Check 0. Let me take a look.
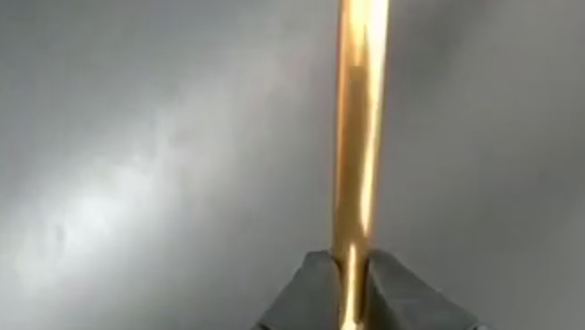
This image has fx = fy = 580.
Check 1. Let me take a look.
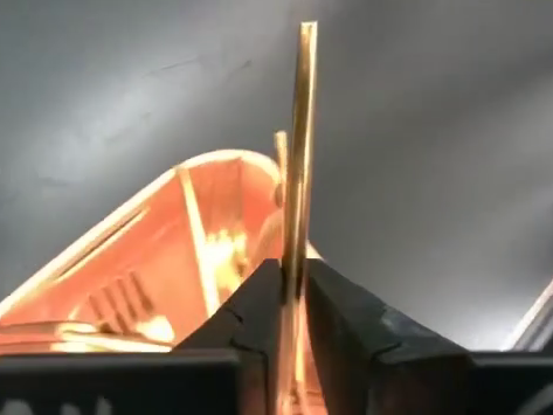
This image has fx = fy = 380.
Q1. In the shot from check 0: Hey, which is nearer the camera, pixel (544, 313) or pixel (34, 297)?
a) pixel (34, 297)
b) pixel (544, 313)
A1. a) pixel (34, 297)

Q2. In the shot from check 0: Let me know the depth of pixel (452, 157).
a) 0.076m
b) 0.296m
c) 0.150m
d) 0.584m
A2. b) 0.296m

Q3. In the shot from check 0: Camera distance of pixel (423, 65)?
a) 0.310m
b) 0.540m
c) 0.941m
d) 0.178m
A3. a) 0.310m

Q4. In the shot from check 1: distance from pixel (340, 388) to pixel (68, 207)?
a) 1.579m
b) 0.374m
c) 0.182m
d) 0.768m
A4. c) 0.182m

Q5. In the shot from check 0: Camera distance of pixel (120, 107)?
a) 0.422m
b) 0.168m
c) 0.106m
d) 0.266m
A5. d) 0.266m

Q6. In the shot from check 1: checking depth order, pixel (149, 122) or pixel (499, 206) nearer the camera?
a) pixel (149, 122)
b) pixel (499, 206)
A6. a) pixel (149, 122)

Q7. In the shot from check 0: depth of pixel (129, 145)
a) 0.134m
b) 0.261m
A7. b) 0.261m

